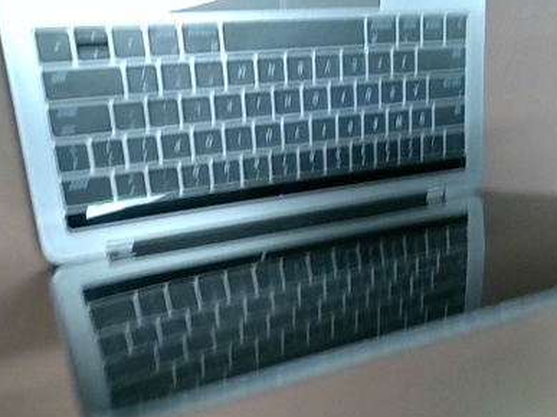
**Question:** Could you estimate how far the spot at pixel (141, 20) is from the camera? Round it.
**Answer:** 30 cm.

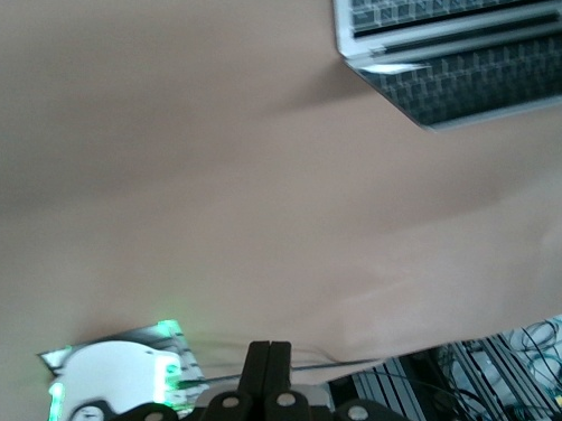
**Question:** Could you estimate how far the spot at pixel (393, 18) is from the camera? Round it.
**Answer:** 44 cm.

